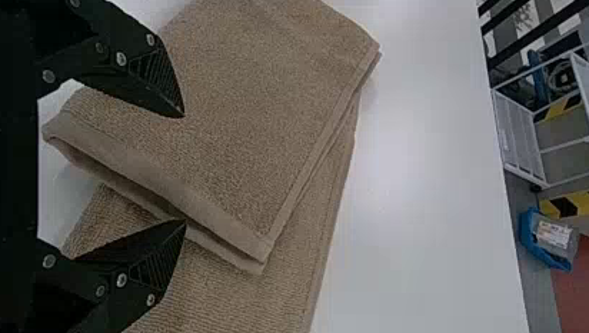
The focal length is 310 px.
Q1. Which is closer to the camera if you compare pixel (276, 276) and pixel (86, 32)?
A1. Pixel (86, 32).

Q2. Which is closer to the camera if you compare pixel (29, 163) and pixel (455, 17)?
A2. Pixel (29, 163).

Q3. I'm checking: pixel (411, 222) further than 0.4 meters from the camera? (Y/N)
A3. N.

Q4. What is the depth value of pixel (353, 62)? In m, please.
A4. Around 0.305 meters.

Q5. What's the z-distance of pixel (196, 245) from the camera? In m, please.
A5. Around 0.209 meters.

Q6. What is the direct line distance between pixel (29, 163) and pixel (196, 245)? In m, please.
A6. Around 0.126 meters.

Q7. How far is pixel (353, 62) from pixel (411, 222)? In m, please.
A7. Around 0.168 meters.

